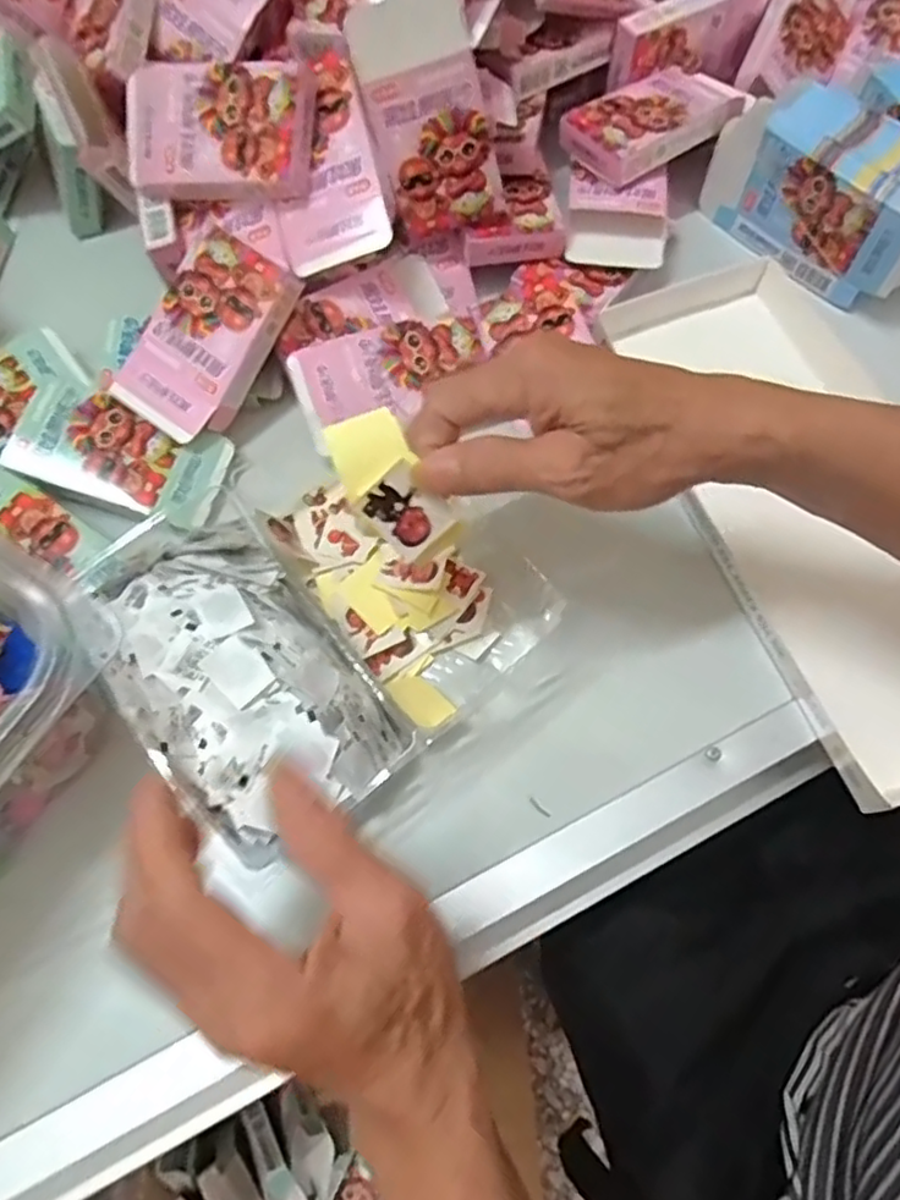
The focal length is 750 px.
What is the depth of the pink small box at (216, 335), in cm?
44.8
